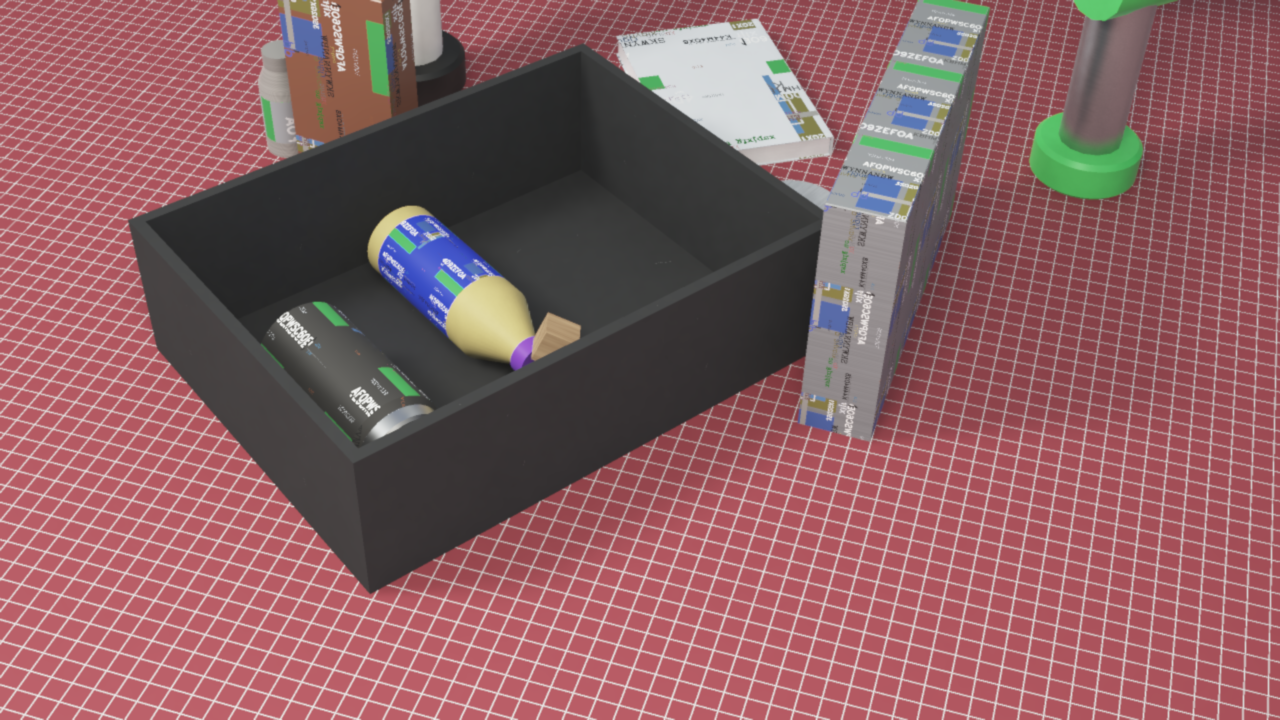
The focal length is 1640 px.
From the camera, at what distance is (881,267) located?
3.521 ft

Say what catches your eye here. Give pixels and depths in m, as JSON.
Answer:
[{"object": "box", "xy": [889, 217], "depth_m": 1.047}, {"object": "bottle", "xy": [453, 287], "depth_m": 1.200}]

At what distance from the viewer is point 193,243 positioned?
1187 mm

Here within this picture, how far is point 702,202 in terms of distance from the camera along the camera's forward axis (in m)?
1.283

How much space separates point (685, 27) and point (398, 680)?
80.9cm

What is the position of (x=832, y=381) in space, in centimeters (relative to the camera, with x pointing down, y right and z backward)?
(1.5, 13.5, -115.0)

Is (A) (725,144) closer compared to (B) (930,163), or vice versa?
(B) (930,163)

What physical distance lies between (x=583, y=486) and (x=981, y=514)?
0.273m

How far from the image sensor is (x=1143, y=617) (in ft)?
3.481

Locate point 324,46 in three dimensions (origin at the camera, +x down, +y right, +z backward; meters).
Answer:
(-0.246, -0.248, -1.292)

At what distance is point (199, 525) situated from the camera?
109.9 centimetres

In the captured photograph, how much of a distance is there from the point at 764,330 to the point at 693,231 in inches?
6.09

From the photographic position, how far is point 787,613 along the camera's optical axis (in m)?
1.056

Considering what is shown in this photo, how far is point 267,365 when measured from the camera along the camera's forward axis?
3.417 ft

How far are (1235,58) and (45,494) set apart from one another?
1146 mm

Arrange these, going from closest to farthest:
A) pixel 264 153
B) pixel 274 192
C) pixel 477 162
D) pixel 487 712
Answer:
pixel 487 712 < pixel 274 192 < pixel 477 162 < pixel 264 153

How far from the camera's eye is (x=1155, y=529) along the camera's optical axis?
1119 millimetres

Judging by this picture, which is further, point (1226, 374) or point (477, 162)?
point (477, 162)
